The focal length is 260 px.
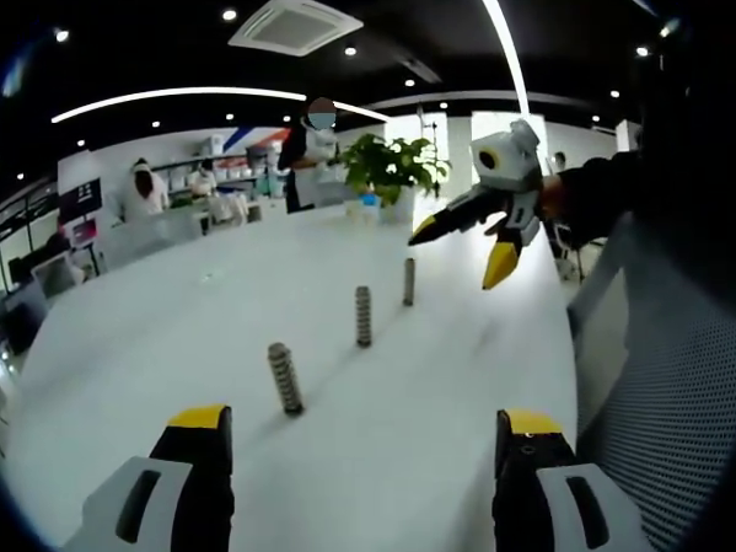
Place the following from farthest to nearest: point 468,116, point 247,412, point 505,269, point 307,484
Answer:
point 468,116 > point 505,269 > point 247,412 > point 307,484

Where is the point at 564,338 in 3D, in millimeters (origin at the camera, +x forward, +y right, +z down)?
(225, 221, 67)

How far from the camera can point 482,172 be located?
0.279m

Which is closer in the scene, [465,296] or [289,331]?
[289,331]

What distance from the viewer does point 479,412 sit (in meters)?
0.158

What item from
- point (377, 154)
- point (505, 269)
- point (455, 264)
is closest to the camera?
point (505, 269)

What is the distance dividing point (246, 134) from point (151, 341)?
515.8 centimetres

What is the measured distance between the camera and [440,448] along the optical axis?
134mm

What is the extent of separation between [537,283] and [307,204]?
1.526 meters

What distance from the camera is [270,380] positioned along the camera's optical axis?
0.651 ft

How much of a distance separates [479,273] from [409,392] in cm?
29.6

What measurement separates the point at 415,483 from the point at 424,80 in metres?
4.980

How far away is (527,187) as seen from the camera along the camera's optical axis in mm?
242

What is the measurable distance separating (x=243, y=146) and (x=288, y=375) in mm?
5220

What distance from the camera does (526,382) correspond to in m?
0.177

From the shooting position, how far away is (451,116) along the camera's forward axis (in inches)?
157.57

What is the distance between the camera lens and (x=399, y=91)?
402.6cm

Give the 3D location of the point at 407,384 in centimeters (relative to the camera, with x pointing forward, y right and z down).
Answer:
(19.4, 3.1, 8.6)

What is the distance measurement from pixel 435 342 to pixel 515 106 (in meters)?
4.895

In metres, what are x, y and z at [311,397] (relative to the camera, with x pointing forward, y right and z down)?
(0.182, -0.044, 0.093)

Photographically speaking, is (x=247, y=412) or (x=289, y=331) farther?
(x=289, y=331)

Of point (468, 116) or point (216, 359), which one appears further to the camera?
point (468, 116)

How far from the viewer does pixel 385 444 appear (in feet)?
0.461
